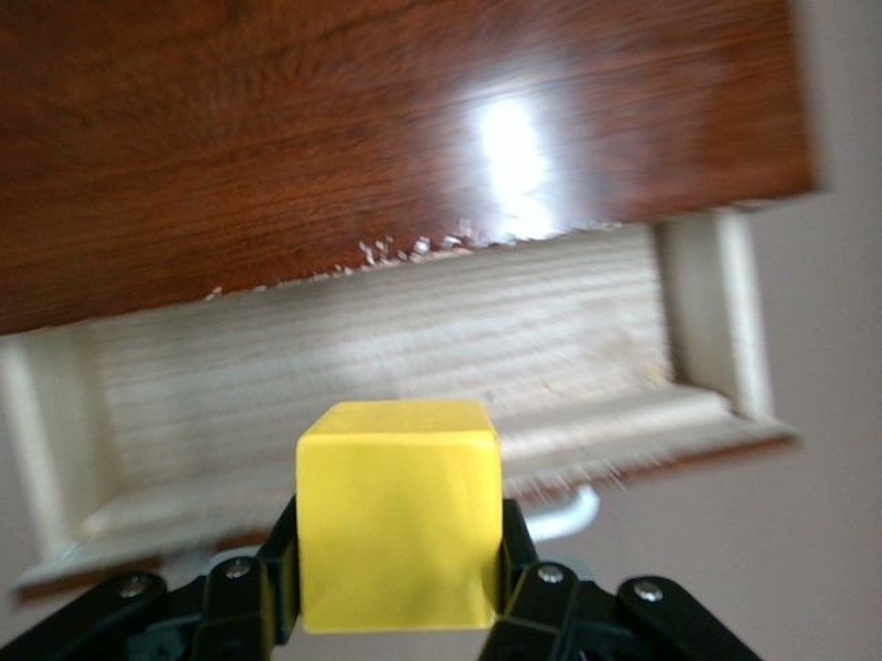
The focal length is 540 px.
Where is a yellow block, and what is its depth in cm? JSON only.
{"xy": [400, 478], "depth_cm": 13.5}
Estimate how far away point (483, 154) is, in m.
0.200
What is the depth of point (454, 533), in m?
0.135
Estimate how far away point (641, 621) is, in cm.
10.0
